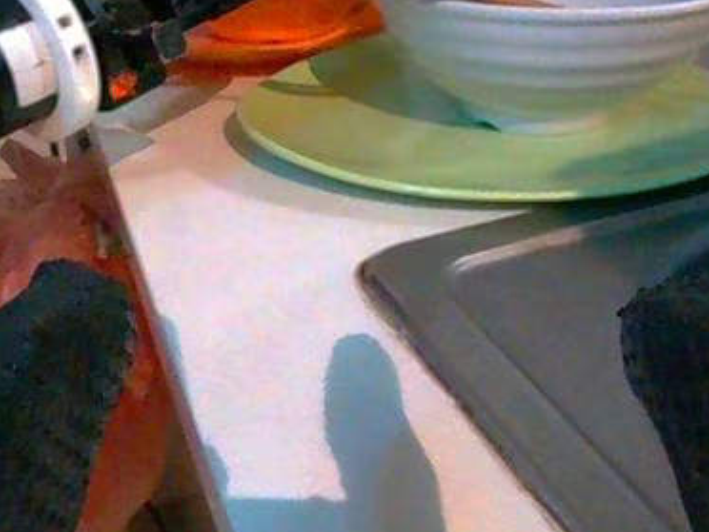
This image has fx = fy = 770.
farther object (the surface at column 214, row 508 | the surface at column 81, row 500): surface at column 214, row 508
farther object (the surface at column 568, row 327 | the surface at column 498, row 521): surface at column 568, row 327
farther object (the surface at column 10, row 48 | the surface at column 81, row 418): surface at column 10, row 48
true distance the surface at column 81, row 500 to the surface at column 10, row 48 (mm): 193
